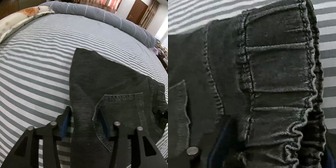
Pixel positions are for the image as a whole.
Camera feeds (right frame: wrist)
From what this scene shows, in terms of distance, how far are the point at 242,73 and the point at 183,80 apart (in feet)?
0.27

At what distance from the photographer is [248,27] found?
10.3 centimetres

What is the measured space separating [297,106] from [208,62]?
8.4cm

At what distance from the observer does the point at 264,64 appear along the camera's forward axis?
0.10 m

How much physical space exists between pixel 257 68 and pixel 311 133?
0.169ft

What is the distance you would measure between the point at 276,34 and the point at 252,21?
20 millimetres

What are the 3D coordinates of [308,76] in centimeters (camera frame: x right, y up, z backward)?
(3.1, 0.4, -8.6)

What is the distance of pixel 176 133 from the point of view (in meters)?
0.15

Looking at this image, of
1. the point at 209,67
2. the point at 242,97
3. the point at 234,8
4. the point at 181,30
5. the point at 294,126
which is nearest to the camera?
the point at 294,126

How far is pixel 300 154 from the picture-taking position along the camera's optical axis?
0.08m

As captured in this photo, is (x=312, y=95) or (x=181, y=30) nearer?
(x=312, y=95)

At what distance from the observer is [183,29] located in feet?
0.82

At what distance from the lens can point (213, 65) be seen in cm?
13.0

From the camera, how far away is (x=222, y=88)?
12.5 centimetres

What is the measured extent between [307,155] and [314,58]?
0.06 meters

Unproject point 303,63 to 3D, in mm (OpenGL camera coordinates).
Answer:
(29, 12, -87)

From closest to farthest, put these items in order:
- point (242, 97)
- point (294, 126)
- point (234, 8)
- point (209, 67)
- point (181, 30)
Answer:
1. point (294, 126)
2. point (242, 97)
3. point (209, 67)
4. point (234, 8)
5. point (181, 30)

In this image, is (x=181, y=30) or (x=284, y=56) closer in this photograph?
(x=284, y=56)

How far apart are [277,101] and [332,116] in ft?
0.17

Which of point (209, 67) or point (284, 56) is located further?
point (209, 67)

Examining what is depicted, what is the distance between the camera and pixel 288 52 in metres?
0.09

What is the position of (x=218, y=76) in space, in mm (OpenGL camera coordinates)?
(-27, 6, -128)

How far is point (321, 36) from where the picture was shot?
0.14m
